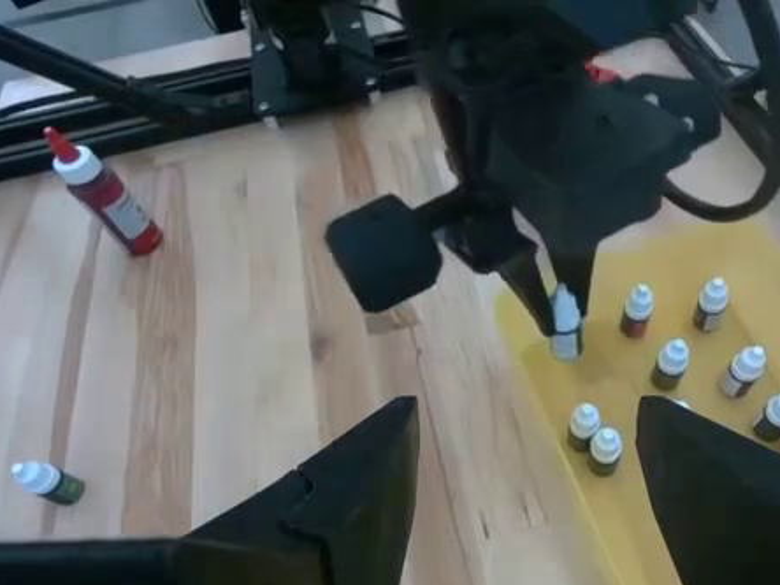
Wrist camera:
### Out of the red-capped food coloring bottle near column 95, row 185 and the small dark bottle near column 41, row 476, which is closer in? Return JSON.
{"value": "small dark bottle"}

### teleop here, will the red-capped food coloring bottle near column 95, row 185 fit between the pads at 3 in open? Return JSON.
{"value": true}

### From where this photo was taken, how far away is the yellow tray near column 779, row 317 (inches)? Round it. Return JSON.
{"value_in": 16}

